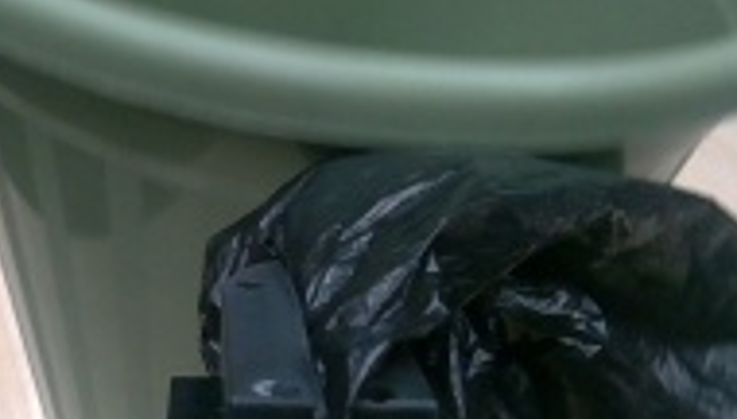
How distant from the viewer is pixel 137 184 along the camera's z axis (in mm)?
142

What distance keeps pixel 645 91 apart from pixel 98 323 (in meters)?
0.116

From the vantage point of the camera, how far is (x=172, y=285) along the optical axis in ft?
0.529

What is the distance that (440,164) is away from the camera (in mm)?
111

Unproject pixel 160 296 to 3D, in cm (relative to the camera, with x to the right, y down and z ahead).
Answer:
(-4.2, 1.7, 16.5)

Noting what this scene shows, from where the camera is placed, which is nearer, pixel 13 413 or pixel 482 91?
pixel 482 91

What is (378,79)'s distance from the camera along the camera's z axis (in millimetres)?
122

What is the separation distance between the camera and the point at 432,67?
12.4 cm

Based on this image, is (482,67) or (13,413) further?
(13,413)

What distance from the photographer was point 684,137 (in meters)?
0.143

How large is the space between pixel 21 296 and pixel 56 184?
0.062 m

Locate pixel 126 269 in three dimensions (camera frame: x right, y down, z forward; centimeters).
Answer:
(-4.8, 1.2, 16.2)

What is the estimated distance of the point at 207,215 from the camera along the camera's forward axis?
0.140 metres

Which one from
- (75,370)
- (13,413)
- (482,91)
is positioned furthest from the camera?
(13,413)

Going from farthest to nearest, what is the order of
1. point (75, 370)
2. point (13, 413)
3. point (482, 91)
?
point (13, 413), point (75, 370), point (482, 91)

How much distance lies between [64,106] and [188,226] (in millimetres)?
30

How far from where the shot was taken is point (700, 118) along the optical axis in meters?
0.139

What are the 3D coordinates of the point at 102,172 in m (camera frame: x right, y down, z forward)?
(-0.047, -0.007, 0.145)

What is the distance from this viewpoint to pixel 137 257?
158 millimetres

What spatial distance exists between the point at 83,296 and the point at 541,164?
0.349ft

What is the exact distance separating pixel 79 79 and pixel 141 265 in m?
0.049

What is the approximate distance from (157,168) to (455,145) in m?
0.052

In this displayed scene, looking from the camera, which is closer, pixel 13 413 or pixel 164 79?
pixel 164 79
